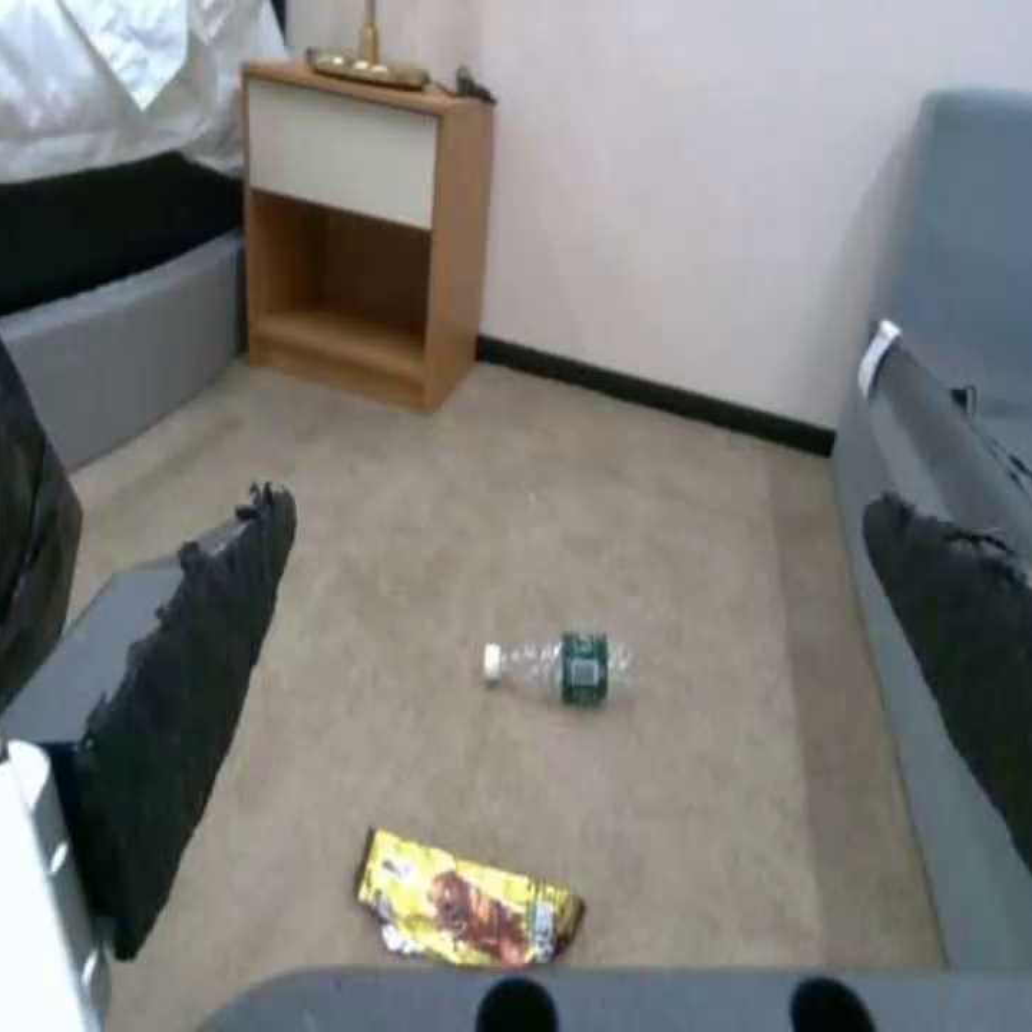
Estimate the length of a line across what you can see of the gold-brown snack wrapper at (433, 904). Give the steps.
Physical size: about 19.0 cm
Endpoints: (357, 880), (566, 946)
Apparent size = sqrt((566 - 357)^2 + (946 - 880)^2) = 219 px
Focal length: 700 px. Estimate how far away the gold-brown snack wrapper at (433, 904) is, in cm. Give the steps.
Depth = focal length * physical size / apparent size = 700 * 19.0 / 219 = 60.7 cm
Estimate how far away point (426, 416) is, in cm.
139.9
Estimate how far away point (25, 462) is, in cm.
32.6
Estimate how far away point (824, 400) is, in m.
1.529
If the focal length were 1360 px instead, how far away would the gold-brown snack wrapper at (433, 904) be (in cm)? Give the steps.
Depth = focal length * physical size / apparent size = 1360 * 19.0 / 219 = 118.0 cm
